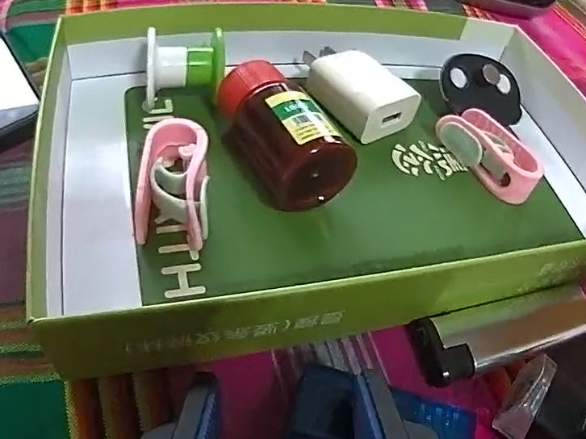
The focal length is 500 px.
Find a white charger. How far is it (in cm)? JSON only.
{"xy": [365, 96], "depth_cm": 19.2}
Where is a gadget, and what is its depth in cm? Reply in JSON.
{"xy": [558, 427], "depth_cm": 12.5}
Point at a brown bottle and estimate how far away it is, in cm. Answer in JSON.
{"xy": [286, 144], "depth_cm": 15.6}
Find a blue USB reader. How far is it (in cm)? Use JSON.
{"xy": [324, 419], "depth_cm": 12.8}
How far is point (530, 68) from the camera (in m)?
0.236
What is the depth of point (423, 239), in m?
0.180
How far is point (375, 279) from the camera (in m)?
0.123
